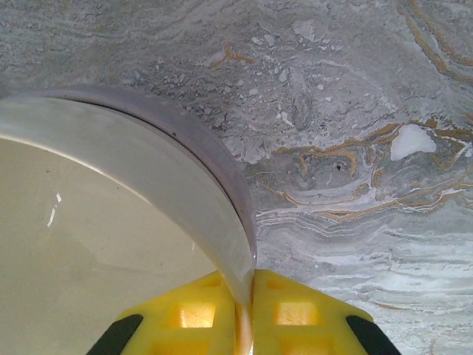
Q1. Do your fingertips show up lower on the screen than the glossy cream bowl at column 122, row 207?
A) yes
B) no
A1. A

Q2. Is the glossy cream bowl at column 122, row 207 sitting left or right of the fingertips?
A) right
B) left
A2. B

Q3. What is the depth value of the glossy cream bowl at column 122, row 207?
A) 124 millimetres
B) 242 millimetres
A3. A

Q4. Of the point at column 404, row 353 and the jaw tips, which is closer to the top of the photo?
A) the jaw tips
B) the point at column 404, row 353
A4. A

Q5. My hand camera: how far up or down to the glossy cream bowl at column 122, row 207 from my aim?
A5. 7 millimetres up.

